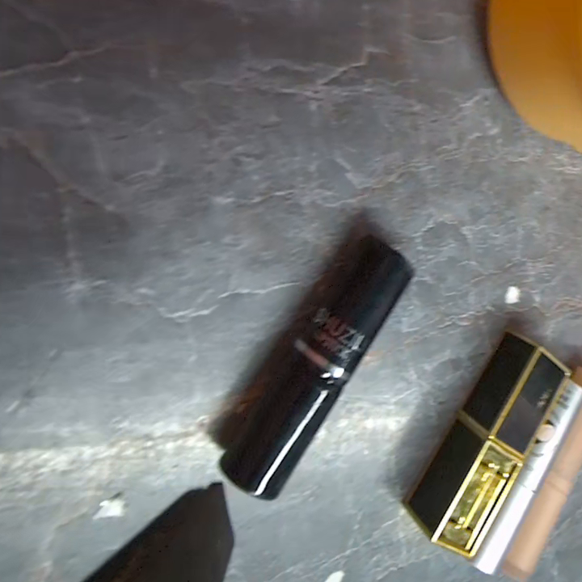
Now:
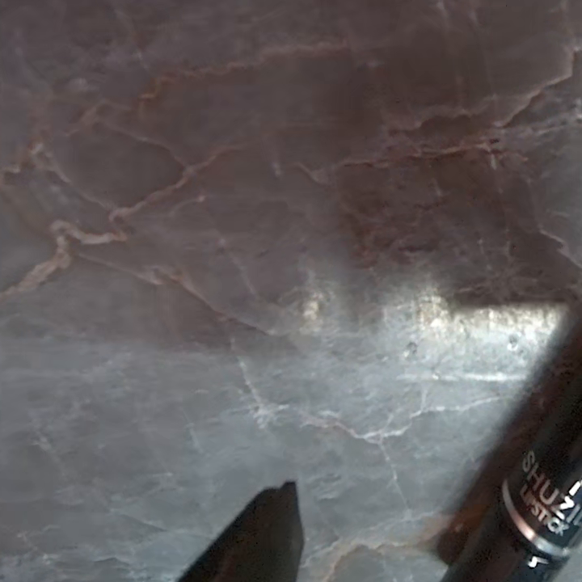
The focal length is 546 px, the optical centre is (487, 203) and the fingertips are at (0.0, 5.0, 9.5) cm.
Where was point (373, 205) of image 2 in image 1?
[224, 117]
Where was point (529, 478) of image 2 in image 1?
[321, 324]
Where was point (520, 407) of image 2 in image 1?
[306, 294]
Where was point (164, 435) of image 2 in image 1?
out of view
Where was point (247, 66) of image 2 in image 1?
out of view
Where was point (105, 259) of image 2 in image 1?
out of view
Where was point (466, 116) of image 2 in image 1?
[301, 71]
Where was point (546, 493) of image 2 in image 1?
[335, 329]
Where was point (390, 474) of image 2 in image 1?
[189, 354]
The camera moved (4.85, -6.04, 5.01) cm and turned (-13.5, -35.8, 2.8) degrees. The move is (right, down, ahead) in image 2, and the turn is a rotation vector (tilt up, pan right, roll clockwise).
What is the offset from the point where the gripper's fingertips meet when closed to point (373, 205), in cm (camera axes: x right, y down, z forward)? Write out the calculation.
Match in image 1: (224, 117)
Lens distortion: small
Without the rotation = (224, 117) rotated by (13.5, 35.8, -2.8) degrees = (574, -7)
Disparity in y = -7 - 205 = -212 px
Pixels from centre = -7 - 203 = -210 px
Depth = (focal length * move down - pixels from centre * move ahead) / disparity = (546 * (-6.04) - (-210) * 5.01) / (-212) = (-3297.84 - (-1052.1)) / (-212) = -2245.74 / (-212) = 10.6 cm
Right of the camera = (x - centre x) * depth / focal length = (373 - 487) * 10.6 / 546 = -2.2 cm
Down from the camera = (y - centre y) * depth / focal length = (205 - 203) * 10.6 / 546 = 0.0 cm
From the fingertips = (right, down, depth) - fingertips = (-2.2, 0.0, 10.6) - (0.0, 5.0, 9.5) = (-2.2, -5.0, 1.1) cm
Between the fingers? no
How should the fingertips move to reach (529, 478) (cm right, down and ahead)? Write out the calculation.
Match in image 1: (321, 324)
Lens distortion: small
Without the rotation = (321, 324) rotated by (13.5, 35.8, -2.8) degrees = (678, 189)
Disparity in y = 189 - 478 = -289 px
Pixels from centre = 189 - 203 = -14 px
Depth = (focal length * move down - pixels from centre * move ahead) / disparity = (546 * (-6.04) - (-14) * 5.01) / (-289) = (-3297.84 - (-70.14)) / (-289) = -3227.7 / (-289) = 11.2 cm
Right of the camera: about 0.9 cm
Down from the camera: about 5.3 cm
From the fingertips = (right, down, depth) - fingertips = (0.9, 5.3, 11.2) - (0.0, 5.0, 9.5) = (0.9, 0.3, 1.7) cm
Between the fingers? maybe
